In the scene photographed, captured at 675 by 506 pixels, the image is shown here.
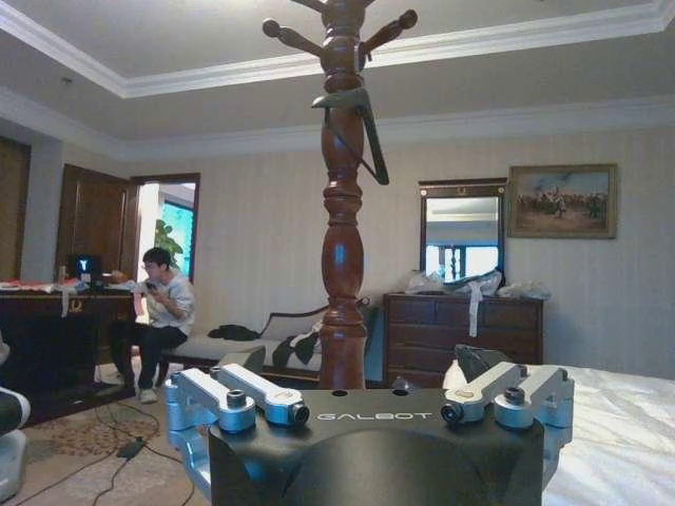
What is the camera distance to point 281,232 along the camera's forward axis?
4148 mm

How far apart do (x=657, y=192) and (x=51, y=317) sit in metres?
4.469

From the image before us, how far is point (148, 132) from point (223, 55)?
1.775m

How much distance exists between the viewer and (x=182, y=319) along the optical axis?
11.439ft

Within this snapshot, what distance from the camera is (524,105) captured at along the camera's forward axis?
3.480 m

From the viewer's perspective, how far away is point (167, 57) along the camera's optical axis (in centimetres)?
317.4

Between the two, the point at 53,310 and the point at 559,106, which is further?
the point at 559,106

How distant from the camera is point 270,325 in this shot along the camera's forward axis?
400.9 centimetres

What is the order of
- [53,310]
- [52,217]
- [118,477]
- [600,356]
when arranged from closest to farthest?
[118,477] → [53,310] → [600,356] → [52,217]

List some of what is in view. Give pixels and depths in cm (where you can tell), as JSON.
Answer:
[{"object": "wooden coat stand", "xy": [344, 264], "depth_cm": 75.9}, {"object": "thin clothes hanger", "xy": [357, 121]}]

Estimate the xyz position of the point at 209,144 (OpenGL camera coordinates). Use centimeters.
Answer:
(-139.9, 123.2, -448.8)

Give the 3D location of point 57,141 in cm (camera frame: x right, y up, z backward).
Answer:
(-277.3, 115.4, -406.4)

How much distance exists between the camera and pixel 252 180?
429.2 centimetres

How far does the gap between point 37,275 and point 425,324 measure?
368.7cm

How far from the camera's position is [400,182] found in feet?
12.557

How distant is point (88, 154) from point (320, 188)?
2518mm

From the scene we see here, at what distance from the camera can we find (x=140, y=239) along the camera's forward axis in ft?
15.706

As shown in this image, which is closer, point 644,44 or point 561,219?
point 644,44
